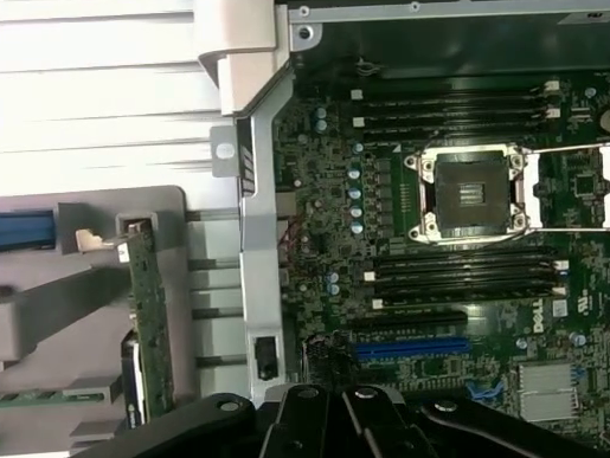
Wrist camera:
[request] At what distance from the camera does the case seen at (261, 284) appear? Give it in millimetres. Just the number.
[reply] 209
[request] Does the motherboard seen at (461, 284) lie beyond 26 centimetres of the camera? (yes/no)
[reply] yes
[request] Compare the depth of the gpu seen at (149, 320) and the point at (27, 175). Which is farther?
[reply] point at (27, 175)
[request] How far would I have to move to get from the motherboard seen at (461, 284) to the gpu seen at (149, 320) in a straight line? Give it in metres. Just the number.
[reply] 0.231
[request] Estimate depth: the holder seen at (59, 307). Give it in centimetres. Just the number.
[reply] 28.3
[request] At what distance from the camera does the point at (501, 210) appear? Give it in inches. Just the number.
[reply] 14.2
